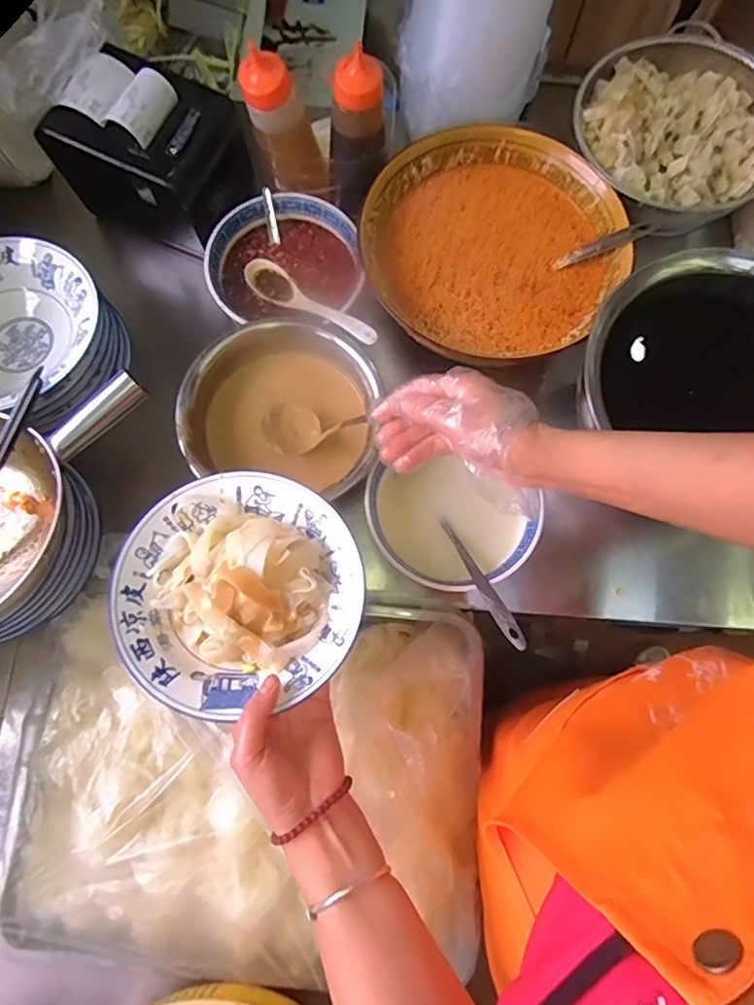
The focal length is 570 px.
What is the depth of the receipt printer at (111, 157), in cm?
68.4
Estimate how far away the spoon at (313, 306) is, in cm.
64.7
